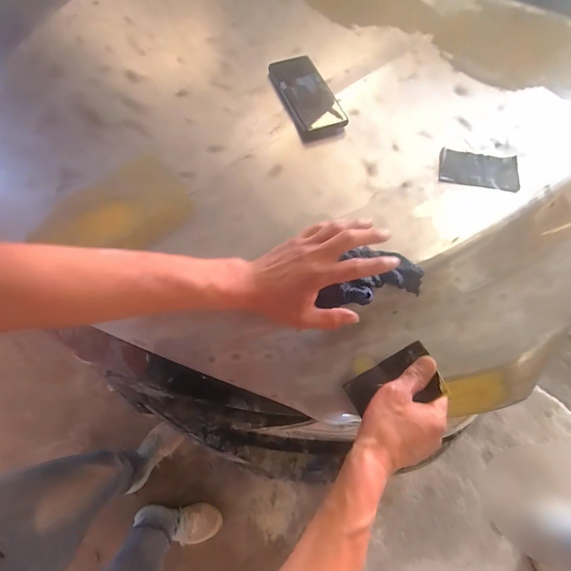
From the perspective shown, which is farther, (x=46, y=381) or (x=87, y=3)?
(x=46, y=381)

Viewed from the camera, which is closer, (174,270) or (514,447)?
(174,270)

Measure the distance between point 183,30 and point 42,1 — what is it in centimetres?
42.8

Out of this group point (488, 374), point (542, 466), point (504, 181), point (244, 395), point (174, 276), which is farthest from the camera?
point (542, 466)

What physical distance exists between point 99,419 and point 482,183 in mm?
1535

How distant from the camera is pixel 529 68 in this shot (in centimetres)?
64.2

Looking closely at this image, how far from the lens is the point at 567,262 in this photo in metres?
0.50

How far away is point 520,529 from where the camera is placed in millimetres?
1184

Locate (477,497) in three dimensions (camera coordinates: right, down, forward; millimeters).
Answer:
(732, 814, 1239)

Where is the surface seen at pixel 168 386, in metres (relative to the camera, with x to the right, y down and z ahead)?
(-0.240, 0.208, 0.656)

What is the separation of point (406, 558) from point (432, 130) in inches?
57.15

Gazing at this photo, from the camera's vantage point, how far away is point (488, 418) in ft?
4.46

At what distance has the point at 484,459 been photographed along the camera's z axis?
4.321ft

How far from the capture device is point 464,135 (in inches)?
21.80

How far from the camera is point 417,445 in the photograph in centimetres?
34.4

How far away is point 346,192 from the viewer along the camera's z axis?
0.50 metres

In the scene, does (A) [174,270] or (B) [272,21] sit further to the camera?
(B) [272,21]

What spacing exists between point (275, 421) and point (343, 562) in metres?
0.39

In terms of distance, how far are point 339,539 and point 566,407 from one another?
1662 millimetres

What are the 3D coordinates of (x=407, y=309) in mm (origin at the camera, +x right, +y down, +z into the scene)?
(169, 33, 454)

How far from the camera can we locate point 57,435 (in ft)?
4.33

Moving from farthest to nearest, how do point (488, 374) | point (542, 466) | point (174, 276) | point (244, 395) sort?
point (542, 466) → point (244, 395) → point (488, 374) → point (174, 276)

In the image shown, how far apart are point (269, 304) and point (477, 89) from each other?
58.0cm
